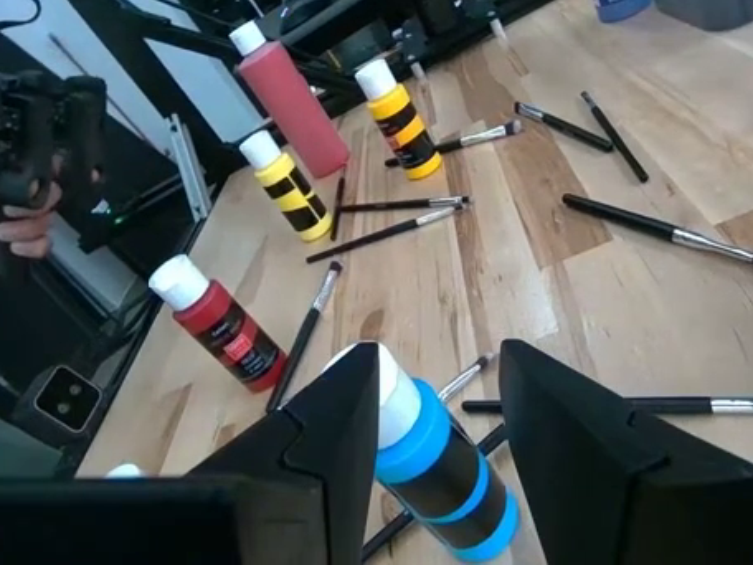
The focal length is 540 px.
Query: To swap the yellow bottle @ (392, 108) and the red bottle @ (271, 75), which way should someone at the camera slide the red bottle @ (271, 75), left or right?
Result: right
Query: Suppose this photo were printed on window glass so it reads correctly from indoors. Seen from indoors, is the red bottle @ (271, 75) to the left or right of the yellow bottle @ (392, 108)?
Result: left
